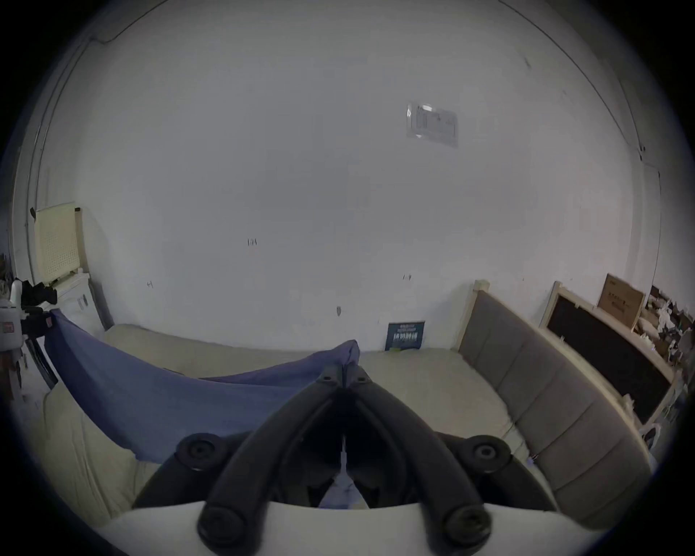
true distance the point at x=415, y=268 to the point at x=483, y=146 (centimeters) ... 63.0
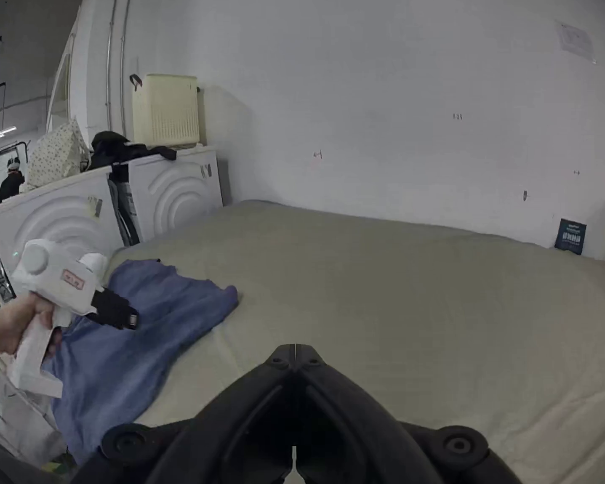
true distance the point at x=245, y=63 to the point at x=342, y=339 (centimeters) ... 146.7
